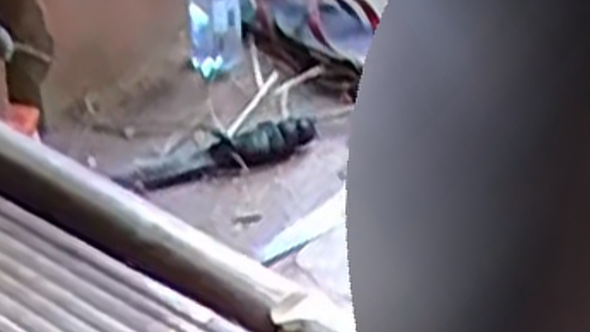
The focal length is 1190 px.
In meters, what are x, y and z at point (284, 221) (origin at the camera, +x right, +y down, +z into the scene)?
(-0.011, 0.061, 1.321)

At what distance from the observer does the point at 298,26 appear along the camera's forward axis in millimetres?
1620

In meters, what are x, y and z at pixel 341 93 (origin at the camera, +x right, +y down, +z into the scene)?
(0.060, -0.094, 1.545)

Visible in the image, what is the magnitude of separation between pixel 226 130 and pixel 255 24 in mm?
211

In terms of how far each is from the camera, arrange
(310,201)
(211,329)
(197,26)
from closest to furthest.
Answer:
(211,329) < (310,201) < (197,26)

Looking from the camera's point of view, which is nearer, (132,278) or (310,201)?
(132,278)

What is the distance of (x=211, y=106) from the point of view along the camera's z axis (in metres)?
1.51

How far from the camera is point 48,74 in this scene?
143.4cm

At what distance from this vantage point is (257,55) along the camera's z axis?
5.239 feet

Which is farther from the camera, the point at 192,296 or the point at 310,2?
the point at 310,2

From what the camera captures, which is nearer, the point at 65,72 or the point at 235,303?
the point at 235,303

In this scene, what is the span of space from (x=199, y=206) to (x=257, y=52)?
0.32 meters

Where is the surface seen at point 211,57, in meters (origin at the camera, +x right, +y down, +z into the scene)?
(-0.112, -0.144, 1.586)

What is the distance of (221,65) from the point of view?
1.60 metres

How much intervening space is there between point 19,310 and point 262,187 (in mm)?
662

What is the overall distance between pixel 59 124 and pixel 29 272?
2.346 ft

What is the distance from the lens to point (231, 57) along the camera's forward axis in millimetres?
1611

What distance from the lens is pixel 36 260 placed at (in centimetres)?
75.9

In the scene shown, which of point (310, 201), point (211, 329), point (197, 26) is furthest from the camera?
point (197, 26)

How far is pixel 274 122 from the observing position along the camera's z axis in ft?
4.82

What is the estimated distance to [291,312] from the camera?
727 millimetres

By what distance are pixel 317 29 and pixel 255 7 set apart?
0.09 m

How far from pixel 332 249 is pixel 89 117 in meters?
0.39
